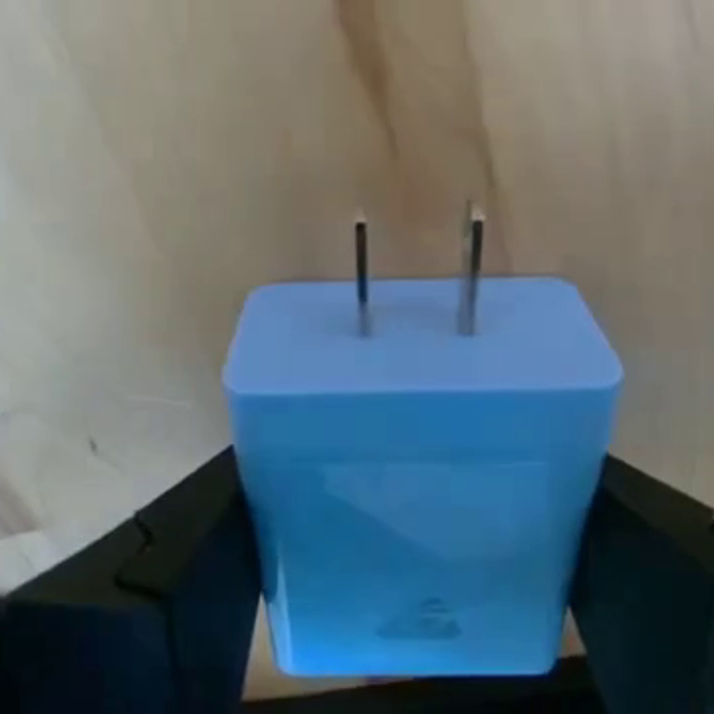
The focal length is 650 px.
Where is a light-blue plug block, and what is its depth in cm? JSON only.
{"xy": [415, 476], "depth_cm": 7.9}
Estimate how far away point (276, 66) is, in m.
0.08
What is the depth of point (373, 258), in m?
0.09
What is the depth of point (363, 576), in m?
0.09
